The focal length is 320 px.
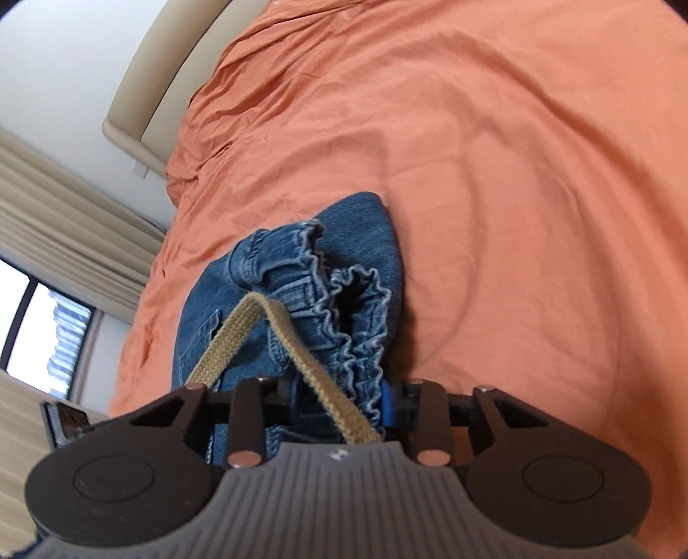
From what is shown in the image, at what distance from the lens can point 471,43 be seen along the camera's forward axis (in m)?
0.19

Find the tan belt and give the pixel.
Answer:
[240,322]

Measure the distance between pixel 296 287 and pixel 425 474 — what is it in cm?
10.3

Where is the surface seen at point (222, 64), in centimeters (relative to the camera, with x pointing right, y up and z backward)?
(-34.5, 65.9, -72.3)

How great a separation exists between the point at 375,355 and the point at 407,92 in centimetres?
23.3

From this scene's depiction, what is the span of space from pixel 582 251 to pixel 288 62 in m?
0.80

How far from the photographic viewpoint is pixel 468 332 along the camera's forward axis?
12.4 cm

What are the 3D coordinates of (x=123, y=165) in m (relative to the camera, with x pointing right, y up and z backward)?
(-1.237, 0.705, -1.418)

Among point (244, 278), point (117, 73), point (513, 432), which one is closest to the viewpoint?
point (513, 432)

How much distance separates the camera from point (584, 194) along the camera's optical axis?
100mm

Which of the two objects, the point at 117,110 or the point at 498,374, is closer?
the point at 498,374

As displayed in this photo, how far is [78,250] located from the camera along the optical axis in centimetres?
125.0

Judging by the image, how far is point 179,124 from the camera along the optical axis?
113.0 cm

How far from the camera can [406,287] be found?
155 millimetres

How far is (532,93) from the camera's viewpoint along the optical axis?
13.8cm

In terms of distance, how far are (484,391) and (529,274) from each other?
0.181ft

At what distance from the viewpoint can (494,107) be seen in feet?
0.52

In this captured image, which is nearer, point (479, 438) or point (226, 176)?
point (479, 438)

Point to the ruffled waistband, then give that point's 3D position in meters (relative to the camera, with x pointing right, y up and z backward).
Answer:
[344, 301], at (0.002, -0.005, -0.141)
